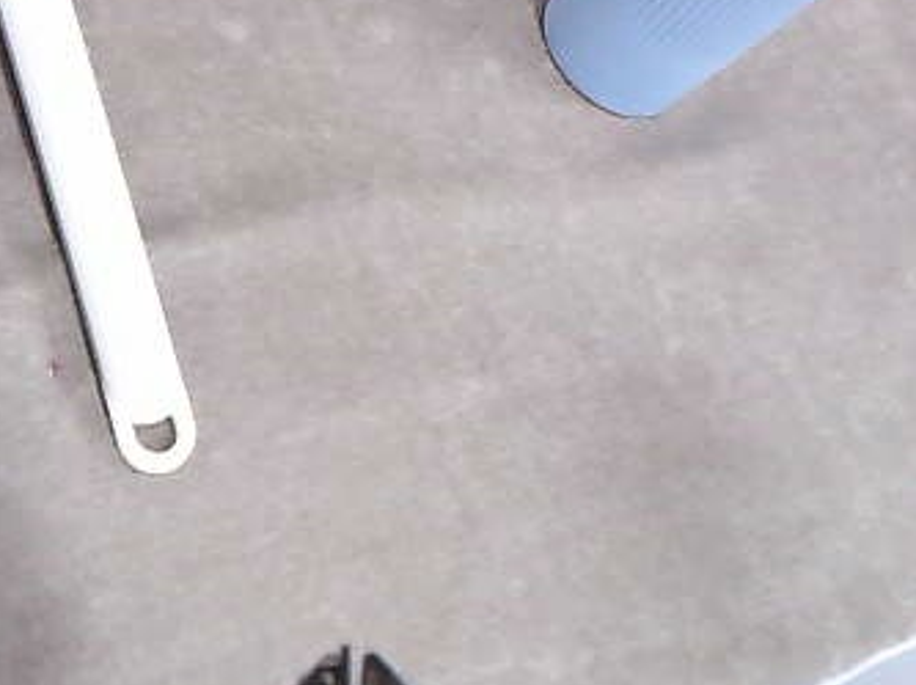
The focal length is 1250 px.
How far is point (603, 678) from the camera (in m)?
0.33
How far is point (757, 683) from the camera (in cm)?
35.4
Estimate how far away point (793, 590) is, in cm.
37.3
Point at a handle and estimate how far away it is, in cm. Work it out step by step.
Pixel: (39, 23)
Edges: (49, 181), (118, 161)
Size in the image = √((118 - 49)² + (181 - 161)²) = 72 px
True size ≈ 1.8 cm
Distance from the camera = focal length × true size / size in the image = 1250 × 1.8 / 72 = 31.2 cm
